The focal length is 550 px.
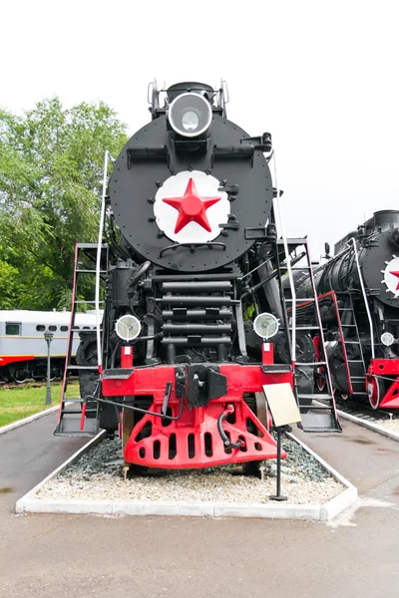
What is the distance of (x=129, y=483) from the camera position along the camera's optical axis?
5.73 metres

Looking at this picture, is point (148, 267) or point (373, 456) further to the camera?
point (373, 456)

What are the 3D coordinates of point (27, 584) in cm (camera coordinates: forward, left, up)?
(361, 113, -188)

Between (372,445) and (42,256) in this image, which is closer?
(372,445)

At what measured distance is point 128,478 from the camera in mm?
5953

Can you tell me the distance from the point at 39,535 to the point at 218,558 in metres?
1.51

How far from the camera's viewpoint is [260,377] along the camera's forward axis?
18.4ft

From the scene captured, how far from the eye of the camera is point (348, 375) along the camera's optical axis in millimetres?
10891

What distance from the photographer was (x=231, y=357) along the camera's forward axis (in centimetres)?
609

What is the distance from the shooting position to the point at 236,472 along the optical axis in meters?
6.20

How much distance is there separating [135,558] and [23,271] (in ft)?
78.4

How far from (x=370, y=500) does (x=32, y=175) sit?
21024mm

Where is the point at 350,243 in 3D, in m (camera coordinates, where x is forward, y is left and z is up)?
(12.38, -3.41, 1.25)

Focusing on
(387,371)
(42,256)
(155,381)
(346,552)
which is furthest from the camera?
(42,256)

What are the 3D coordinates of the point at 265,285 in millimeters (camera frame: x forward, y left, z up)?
(6676, -808, 164)

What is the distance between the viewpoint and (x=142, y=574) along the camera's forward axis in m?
3.77

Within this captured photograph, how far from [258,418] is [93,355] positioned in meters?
2.25

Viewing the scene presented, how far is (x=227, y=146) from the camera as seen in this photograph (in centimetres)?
629

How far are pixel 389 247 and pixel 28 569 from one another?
9.15m

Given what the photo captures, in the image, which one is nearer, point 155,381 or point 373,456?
point 155,381

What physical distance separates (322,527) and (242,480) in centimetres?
140

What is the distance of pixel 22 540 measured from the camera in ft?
14.3

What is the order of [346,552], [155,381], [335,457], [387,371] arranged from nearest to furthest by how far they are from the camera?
[346,552] < [155,381] < [335,457] < [387,371]
